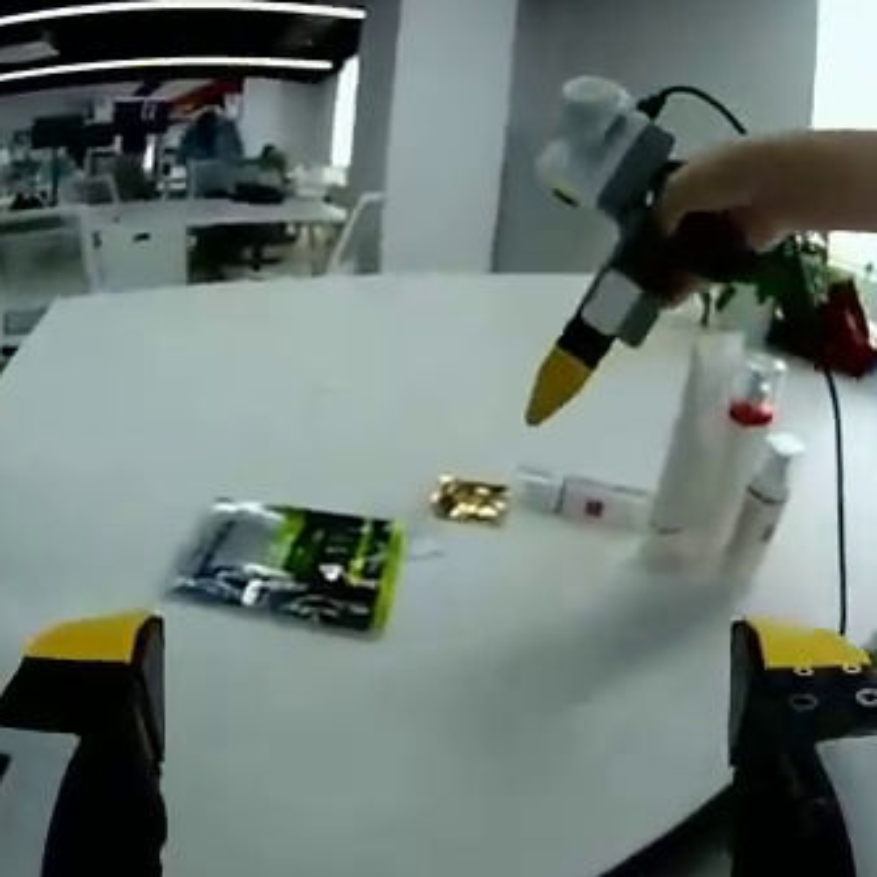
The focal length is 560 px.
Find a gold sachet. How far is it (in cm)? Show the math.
Pixel: (467, 501)
Endpoints: (430, 496), (508, 504)
Size in the image = √((508 - 430)² + (504 - 496)²) = 78 px
Actual size ≈ 6.8 cm
Distance = focal length · actual size / size in the image = 560 · 6.8 / 78 = 48.8 cm
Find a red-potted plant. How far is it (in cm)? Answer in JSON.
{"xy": [820, 307], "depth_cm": 95.9}
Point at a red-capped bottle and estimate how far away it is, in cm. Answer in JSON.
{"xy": [744, 401], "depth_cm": 37.8}
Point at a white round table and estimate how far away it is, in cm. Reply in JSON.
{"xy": [386, 365], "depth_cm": 75.2}
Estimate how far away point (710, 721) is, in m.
0.258
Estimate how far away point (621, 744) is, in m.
0.248
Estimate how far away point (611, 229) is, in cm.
320.8
